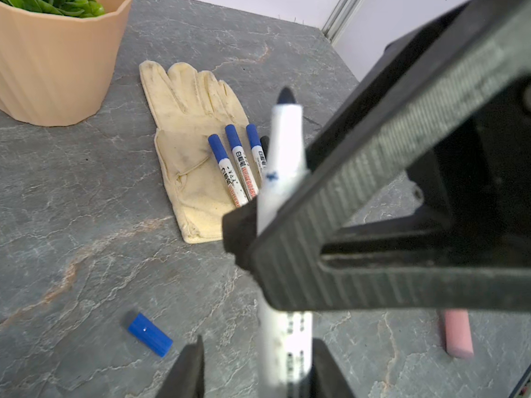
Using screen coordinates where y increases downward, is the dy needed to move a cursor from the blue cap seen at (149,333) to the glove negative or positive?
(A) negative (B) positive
(A) negative

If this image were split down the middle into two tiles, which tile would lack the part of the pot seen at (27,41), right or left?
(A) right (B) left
(A) right

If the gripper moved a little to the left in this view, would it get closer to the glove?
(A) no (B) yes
(B) yes

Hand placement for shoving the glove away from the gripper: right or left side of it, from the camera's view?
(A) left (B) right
(B) right

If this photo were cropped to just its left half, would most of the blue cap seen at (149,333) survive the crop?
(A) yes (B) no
(A) yes

